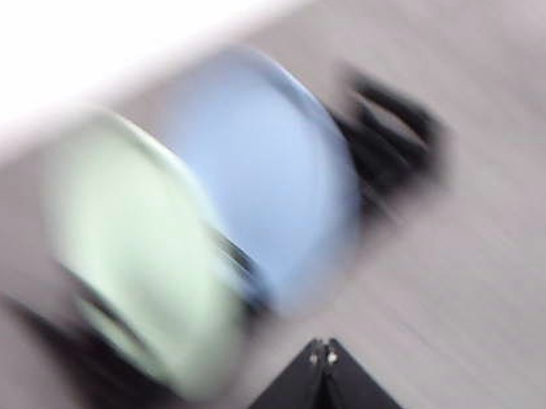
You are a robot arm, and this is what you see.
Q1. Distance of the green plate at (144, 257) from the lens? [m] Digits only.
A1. 0.505

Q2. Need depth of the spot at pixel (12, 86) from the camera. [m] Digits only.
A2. 0.742

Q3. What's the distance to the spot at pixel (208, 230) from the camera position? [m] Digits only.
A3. 0.407

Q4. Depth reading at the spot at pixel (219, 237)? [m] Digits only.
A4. 0.410

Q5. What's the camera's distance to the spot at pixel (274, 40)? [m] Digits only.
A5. 0.857

